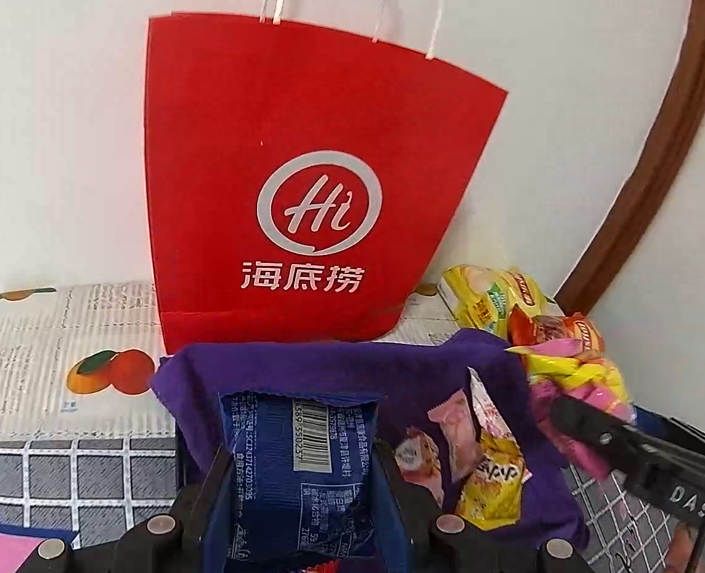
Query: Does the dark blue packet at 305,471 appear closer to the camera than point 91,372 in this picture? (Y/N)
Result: Y.
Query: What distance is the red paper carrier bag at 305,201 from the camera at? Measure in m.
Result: About 0.242m.
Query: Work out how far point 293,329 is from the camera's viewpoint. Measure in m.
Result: About 0.325m.
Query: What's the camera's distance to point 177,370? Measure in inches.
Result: About 9.9in.
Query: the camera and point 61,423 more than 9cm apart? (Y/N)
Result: Y.
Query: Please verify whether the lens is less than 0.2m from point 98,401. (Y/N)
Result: N.
